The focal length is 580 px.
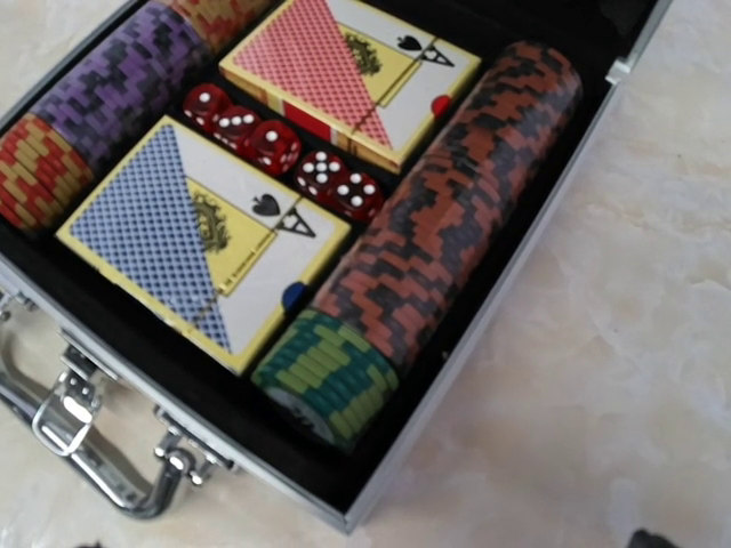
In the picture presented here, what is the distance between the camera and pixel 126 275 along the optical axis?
19.6 centimetres

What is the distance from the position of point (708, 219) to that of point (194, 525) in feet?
0.807

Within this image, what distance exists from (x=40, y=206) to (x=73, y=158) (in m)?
0.022

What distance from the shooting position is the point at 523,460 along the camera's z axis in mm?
199

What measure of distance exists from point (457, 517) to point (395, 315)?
7.7cm

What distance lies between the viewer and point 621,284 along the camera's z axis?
225 millimetres

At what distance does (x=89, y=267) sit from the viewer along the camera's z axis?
0.651ft

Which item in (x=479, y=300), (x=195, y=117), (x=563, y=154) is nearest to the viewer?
(x=479, y=300)

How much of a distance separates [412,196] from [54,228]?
135 mm

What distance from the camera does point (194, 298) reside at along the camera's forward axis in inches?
7.60

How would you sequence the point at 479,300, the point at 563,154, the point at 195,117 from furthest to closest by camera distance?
the point at 195,117 → the point at 563,154 → the point at 479,300

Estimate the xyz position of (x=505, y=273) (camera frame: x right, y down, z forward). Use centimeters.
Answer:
(4.8, 0.0, 19.0)

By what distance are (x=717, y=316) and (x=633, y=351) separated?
4.5 cm

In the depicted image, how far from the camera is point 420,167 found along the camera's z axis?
0.651 ft

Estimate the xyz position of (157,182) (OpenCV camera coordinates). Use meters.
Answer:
(-0.076, -0.034, 0.210)

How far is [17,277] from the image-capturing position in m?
0.187

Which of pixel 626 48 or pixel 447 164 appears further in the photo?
pixel 626 48

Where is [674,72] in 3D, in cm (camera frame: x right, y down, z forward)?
(16.2, -10.4, 27.0)

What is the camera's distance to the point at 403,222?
185mm

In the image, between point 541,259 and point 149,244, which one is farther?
point 541,259

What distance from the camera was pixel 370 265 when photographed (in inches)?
7.07

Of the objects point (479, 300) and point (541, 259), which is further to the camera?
point (541, 259)

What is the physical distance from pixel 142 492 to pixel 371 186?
0.137 metres
